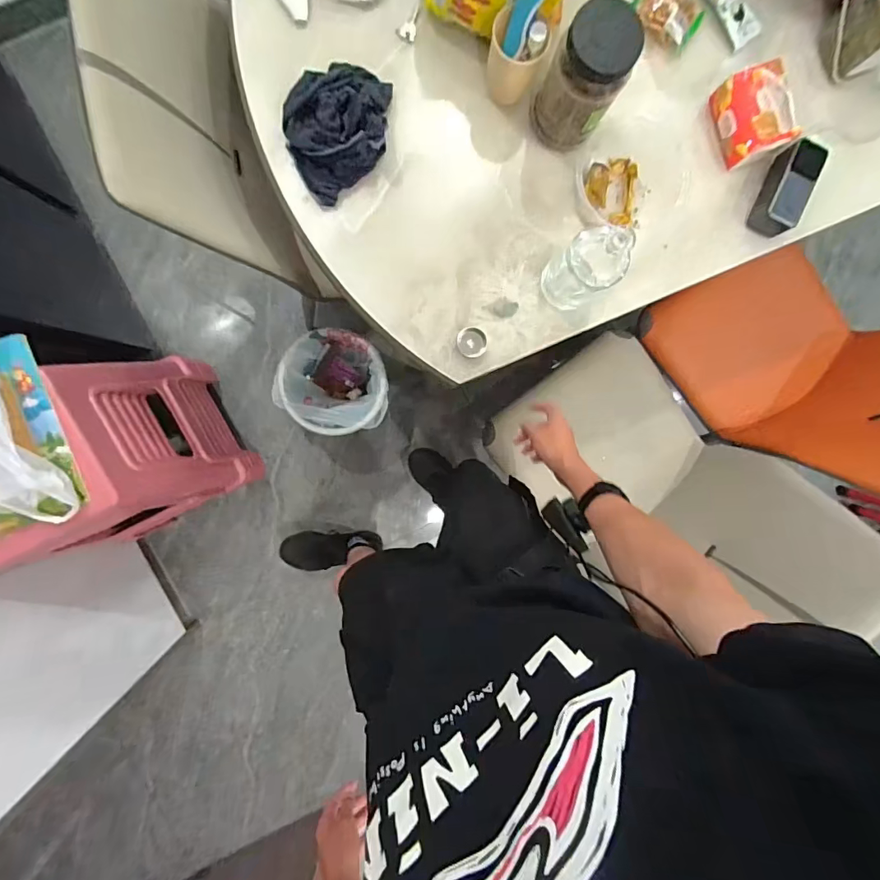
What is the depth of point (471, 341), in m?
0.704
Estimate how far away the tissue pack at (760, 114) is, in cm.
69.6
